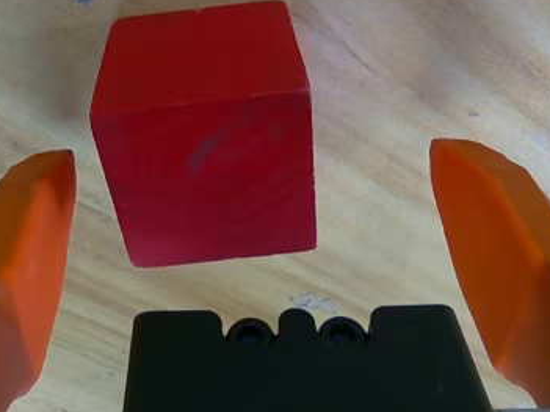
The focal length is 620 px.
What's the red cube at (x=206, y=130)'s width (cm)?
3.9
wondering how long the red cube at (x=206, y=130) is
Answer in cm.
5.5
